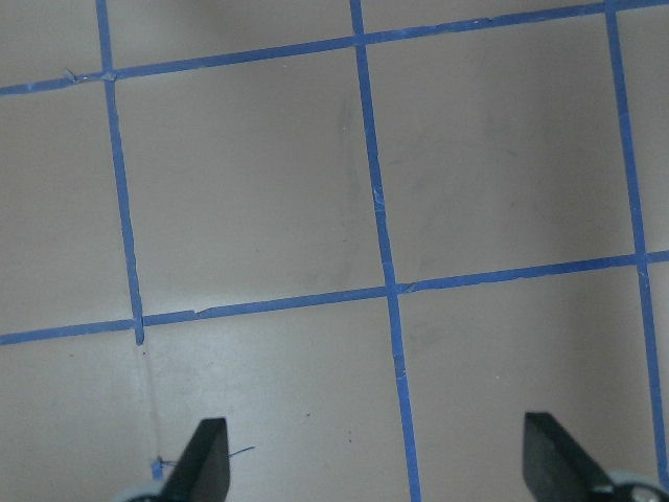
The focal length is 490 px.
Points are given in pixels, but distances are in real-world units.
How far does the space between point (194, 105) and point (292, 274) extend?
18.8 centimetres

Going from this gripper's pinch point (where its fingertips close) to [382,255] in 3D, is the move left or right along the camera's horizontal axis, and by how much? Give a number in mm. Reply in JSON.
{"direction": "right", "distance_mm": 32}

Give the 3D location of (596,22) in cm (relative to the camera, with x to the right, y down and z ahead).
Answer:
(24.5, -21.6, 45.7)

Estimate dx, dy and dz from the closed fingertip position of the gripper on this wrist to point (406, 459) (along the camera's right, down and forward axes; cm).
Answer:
(5.5, 14.4, 31.0)

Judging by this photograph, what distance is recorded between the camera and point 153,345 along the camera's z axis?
1.553ft

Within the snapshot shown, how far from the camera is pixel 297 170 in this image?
46.7 cm

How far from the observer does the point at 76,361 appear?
475 mm

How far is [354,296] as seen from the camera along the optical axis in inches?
18.43

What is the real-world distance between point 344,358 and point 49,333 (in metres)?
0.289

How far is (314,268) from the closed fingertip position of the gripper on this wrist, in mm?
313

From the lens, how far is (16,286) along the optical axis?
18.70 inches

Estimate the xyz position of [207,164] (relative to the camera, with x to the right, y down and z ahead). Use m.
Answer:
(-0.124, -0.083, 0.468)

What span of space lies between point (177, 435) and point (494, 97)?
447 mm

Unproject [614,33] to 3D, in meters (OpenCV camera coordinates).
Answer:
(0.262, -0.205, 0.457)

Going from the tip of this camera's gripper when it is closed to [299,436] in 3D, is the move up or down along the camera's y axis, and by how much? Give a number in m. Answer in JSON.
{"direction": "down", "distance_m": 0.122}

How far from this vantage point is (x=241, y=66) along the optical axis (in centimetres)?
46.6

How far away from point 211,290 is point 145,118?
177mm

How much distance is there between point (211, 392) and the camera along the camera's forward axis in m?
0.473

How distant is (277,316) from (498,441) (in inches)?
9.62

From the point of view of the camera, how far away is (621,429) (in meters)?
0.465

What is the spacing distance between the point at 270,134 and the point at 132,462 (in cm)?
34.8

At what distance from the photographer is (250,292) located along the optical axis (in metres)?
0.470
